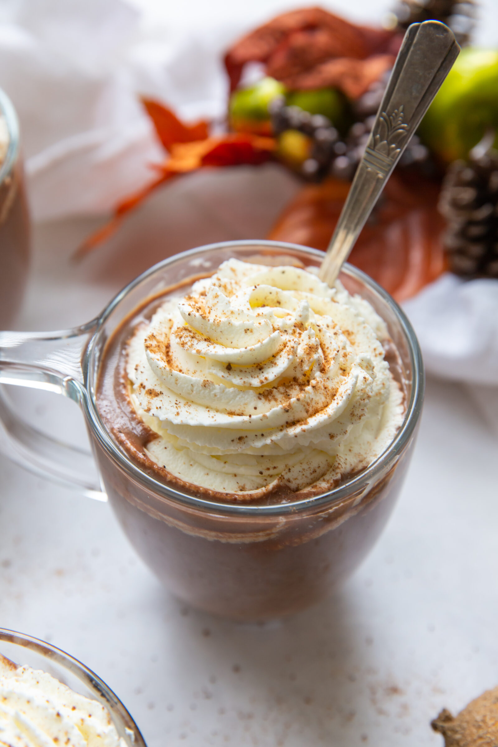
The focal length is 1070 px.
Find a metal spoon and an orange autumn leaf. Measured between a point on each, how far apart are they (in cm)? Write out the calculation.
Metal spoon: at (392, 129), depth: about 28.8 cm
Orange autumn leaf: at (186, 164), depth: about 41.7 cm
Gap in the image plane: about 6.5 cm
Depth gap = 41.7 - 28.8 = 12.9 cm
Total distance = sqrt(gap in the image plane^2 + depth gap^2) = sqrt(6.5^2 + 12.9^2) = 14.4 cm
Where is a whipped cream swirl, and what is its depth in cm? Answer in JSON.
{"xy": [263, 382], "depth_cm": 27.1}
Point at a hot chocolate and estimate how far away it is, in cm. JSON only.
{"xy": [220, 442], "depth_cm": 26.6}
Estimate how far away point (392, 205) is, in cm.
42.8
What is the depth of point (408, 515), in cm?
36.2
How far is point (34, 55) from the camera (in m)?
0.440
